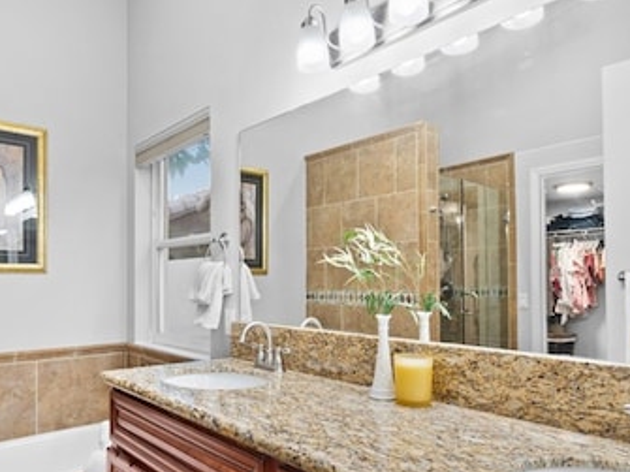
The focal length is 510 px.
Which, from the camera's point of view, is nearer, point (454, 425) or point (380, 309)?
point (454, 425)

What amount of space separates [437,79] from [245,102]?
956 millimetres

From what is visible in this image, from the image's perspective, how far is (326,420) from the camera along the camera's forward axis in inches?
44.4

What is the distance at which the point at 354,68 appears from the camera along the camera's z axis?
173 centimetres

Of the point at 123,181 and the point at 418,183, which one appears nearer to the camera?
the point at 418,183

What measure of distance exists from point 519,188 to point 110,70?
8.62ft

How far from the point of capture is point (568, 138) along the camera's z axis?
3.93 ft

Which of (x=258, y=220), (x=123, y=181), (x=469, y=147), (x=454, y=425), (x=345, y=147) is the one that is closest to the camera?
(x=454, y=425)

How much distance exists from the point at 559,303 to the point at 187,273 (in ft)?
6.52

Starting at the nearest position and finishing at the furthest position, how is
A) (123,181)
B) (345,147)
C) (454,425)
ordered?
(454,425)
(345,147)
(123,181)

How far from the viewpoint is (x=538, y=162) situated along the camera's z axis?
4.08 ft

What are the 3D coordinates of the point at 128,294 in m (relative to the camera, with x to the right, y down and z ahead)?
(-1.14, 0.36, 2.99)

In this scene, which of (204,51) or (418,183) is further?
(204,51)

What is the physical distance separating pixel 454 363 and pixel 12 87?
2651 millimetres

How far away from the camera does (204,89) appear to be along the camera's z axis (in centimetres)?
246

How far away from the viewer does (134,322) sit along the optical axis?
2.93m

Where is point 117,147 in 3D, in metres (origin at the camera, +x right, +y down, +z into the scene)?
(-1.19, -0.51, 3.05)

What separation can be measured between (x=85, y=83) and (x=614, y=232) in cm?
284

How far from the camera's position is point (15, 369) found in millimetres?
2532

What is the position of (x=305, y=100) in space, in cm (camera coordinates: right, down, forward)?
(-4, -48, 191)

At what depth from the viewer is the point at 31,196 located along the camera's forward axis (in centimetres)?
268

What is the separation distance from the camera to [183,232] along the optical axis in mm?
2776

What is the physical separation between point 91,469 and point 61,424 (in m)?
0.77
